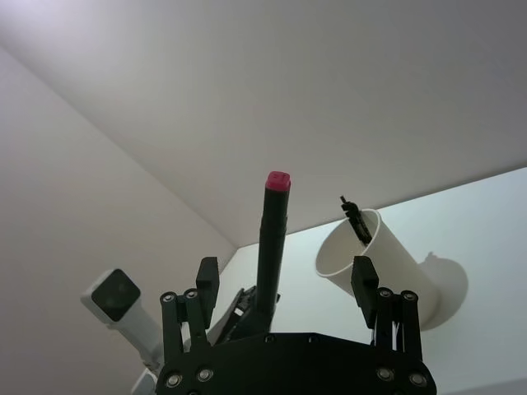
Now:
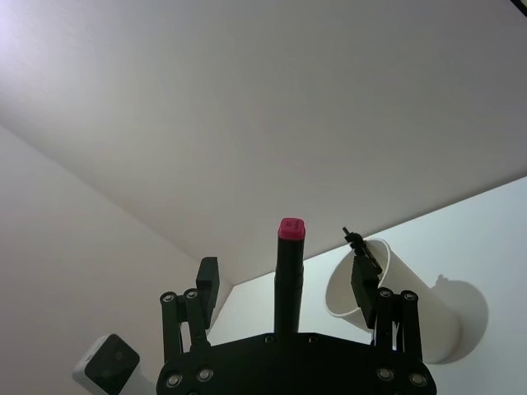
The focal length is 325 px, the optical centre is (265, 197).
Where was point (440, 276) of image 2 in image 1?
[430, 253]
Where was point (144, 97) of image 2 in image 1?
[165, 52]
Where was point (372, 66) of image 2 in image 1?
[391, 38]
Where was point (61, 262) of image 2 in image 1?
[76, 206]
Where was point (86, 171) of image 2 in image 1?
[104, 122]
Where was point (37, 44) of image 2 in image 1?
out of view
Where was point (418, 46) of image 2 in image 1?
[439, 21]
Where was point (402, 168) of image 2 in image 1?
[410, 146]
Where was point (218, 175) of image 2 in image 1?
[231, 137]
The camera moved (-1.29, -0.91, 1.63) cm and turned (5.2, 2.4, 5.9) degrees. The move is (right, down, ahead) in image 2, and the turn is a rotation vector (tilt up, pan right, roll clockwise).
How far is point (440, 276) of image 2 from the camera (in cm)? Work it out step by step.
Match in image 1: (430, 253)
Lens distortion: small
Without the rotation = (430, 253) rotated by (-5.2, -2.4, -5.9) degrees = (422, 266)
Disparity in x = 422 - 440 = -18 px
Pixels from centre = 422 - 265 = 157 px
Depth = (focal length * move right - pixels from centre * move ahead) / disparity = (325 * (-1.29) - 157 * 1.63) / (-18) = (-419.25 - 255.91) / (-18) = -675.16 / (-18) = 37.5 cm
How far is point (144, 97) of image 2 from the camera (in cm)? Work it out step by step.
Match in image 1: (165, 52)
Lens distortion: small
Without the rotation = (165, 52) rotated by (-5.2, -2.4, -5.9) degrees = (141, 96)
Disparity in x = 141 - 144 = -3 px, too small to triangulate
Depth by eye: about 56.3 cm
